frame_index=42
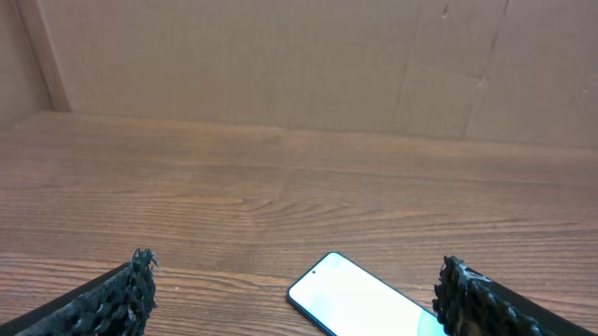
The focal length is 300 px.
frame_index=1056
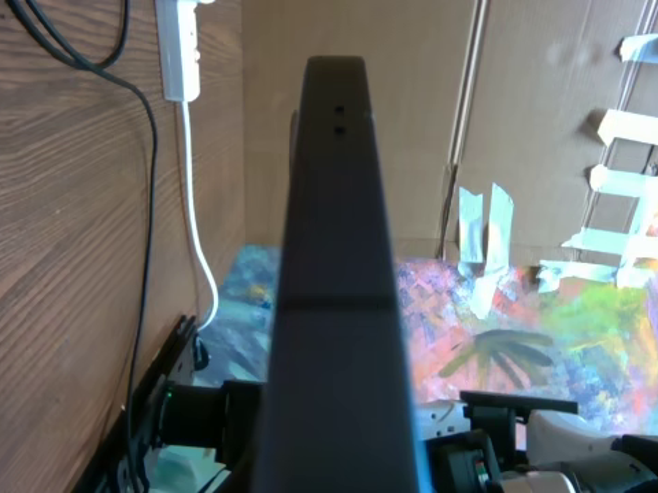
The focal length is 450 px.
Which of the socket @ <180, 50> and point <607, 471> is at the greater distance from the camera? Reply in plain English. As for the socket @ <180, 50> and point <607, 471>, the farther away is the socket @ <180, 50>.
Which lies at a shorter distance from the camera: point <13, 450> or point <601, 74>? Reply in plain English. The nearer to the camera, of point <13, 450> and point <601, 74>, is point <13, 450>.
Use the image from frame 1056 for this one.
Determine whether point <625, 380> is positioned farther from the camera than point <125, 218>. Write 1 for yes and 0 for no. 1
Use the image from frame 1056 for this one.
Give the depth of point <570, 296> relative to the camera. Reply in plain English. From the lens, point <570, 296> is about 1.016 meters away.
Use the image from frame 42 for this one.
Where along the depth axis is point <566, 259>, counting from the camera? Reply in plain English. Relative to the camera, point <566, 259> sits at a depth of 0.336 meters.
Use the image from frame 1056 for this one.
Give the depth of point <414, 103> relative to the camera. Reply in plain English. Seen from the camera, point <414, 103> lies at a depth of 0.862 meters.
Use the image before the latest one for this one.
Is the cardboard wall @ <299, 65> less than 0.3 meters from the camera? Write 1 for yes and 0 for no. 0
